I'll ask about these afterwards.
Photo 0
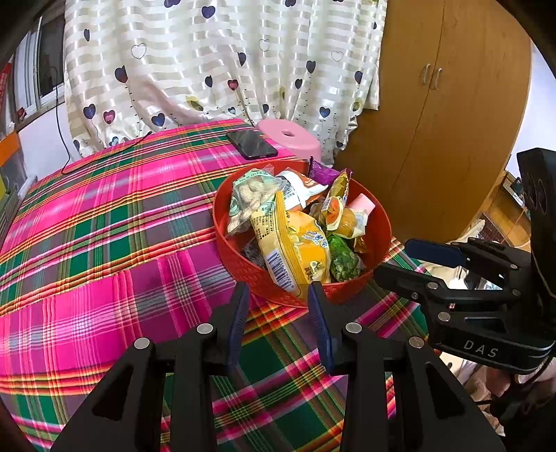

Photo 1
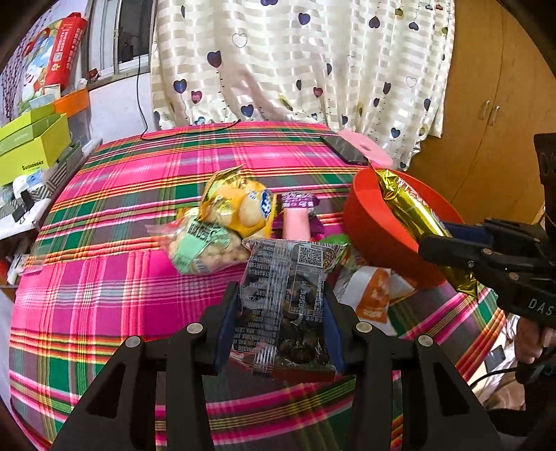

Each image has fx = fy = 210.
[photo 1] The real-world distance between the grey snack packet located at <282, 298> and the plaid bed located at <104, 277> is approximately 21.9 cm.
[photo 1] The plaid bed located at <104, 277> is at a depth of 18.5 cm.
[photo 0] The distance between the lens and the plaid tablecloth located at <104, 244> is 23.0 cm.
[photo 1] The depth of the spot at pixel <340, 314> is 8.7 cm.
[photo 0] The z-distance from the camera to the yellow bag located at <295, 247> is 15.0 cm.
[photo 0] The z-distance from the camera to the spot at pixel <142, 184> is 33.2 cm.
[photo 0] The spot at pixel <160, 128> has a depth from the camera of 56.5 cm.
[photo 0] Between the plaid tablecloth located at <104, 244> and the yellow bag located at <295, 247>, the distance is 27.0 cm.
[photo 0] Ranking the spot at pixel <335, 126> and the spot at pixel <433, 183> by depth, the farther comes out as the spot at pixel <335, 126>.
